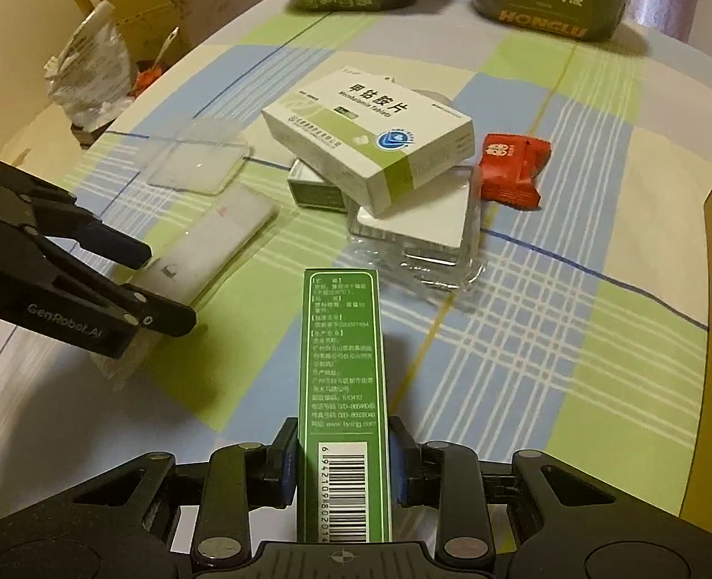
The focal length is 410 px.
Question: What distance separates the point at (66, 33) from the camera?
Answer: Roughly 1051 millimetres from the viewpoint.

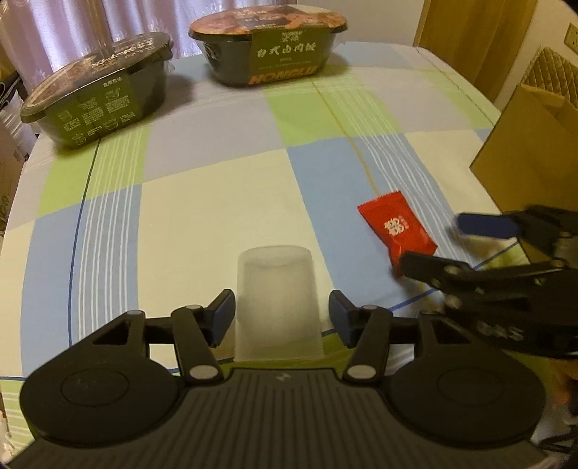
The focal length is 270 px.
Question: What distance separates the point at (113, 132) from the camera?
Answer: Roughly 252 millimetres from the viewpoint.

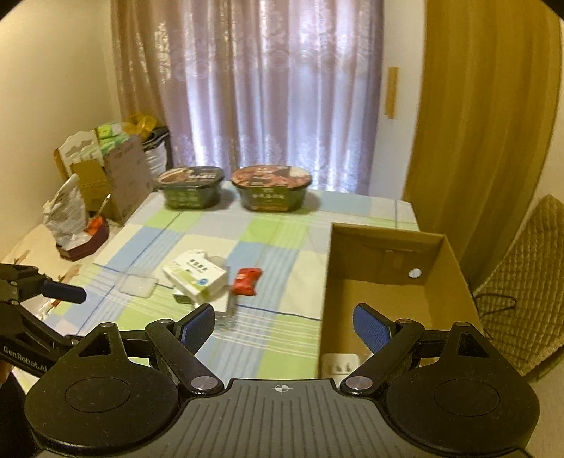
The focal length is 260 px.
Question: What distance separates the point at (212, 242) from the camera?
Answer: Roughly 602 millimetres from the viewpoint.

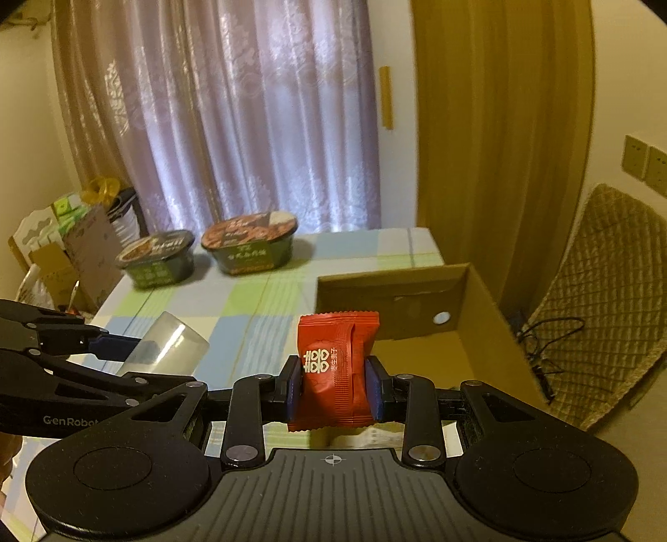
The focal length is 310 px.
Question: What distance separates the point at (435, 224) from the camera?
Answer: Roughly 732 millimetres from the viewpoint.

